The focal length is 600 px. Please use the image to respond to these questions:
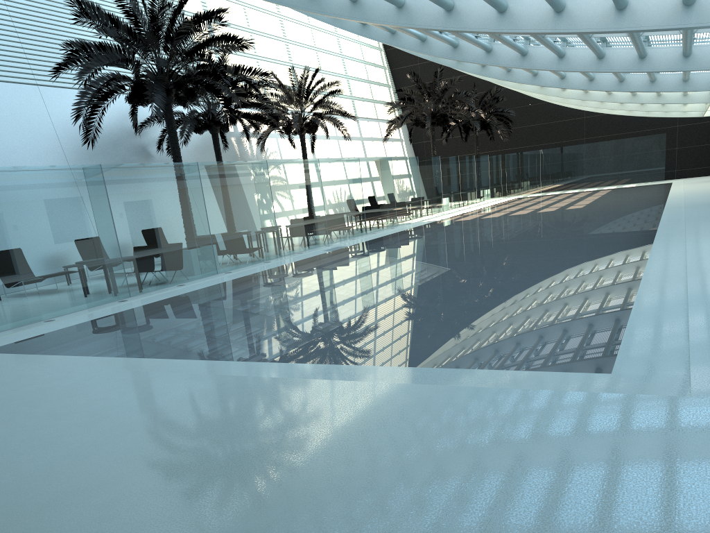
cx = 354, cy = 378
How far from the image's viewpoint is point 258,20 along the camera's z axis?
1141 inches

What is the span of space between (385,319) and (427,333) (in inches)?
43.3

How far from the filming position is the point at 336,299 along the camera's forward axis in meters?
9.80

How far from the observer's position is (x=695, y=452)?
3.39 m

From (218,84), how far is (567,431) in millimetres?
12965

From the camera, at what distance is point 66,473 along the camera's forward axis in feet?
13.5

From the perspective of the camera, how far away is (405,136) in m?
42.1

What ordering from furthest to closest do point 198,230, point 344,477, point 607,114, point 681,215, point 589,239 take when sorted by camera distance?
point 607,114 → point 681,215 → point 198,230 → point 589,239 → point 344,477

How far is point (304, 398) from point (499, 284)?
210 inches

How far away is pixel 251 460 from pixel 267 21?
31577 millimetres

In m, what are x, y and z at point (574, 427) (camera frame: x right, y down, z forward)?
(1.41, 0.31, 3.89)

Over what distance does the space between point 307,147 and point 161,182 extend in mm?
19133

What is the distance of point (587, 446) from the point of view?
11.8 ft

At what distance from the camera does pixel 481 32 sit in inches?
421

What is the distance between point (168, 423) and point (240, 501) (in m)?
1.67

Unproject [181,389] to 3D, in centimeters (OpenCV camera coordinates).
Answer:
(-165, 10, 573)

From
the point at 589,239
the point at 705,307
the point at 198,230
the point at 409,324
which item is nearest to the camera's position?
the point at 705,307

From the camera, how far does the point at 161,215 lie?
43.7ft

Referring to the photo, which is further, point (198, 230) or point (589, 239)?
point (198, 230)

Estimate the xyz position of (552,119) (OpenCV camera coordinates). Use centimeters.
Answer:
(1251, -1643, 3822)

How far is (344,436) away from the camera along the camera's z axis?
419cm

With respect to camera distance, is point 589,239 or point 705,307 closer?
point 705,307

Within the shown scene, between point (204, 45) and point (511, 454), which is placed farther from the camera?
point (204, 45)
